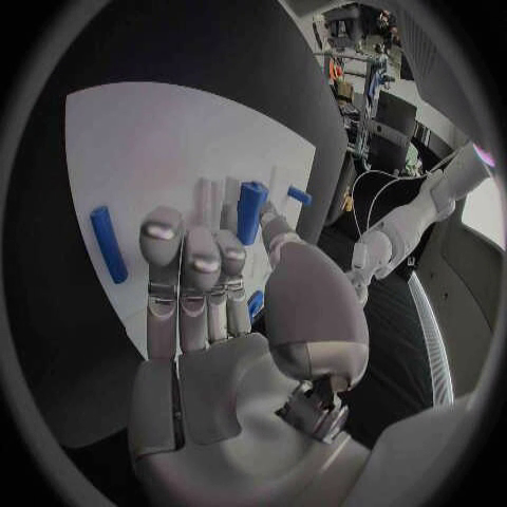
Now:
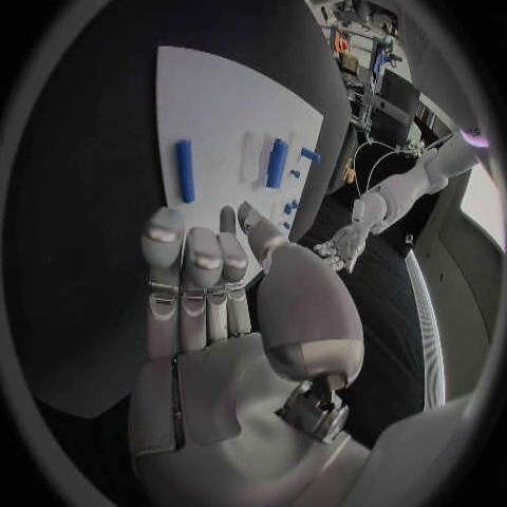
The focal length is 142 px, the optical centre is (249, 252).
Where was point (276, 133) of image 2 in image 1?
[247, 174]
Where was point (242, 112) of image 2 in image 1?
[189, 152]
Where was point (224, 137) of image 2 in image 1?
[164, 192]
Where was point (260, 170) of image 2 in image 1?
[228, 224]
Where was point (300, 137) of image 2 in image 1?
[286, 174]
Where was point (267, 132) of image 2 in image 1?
[232, 175]
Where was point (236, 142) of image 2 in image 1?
[183, 194]
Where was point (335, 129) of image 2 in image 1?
[330, 160]
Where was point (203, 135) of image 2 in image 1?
[131, 195]
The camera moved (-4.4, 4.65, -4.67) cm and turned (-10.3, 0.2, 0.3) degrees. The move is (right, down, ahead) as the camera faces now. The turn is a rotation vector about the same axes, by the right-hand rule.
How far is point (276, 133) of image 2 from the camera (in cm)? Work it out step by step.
Match in image 1: (247, 174)
Lens distortion: too large to triangulate
Depth: about 19.3 cm
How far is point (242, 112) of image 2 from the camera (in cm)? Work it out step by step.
Match in image 1: (189, 152)
Lens distortion: too large to triangulate
Depth: about 13.6 cm
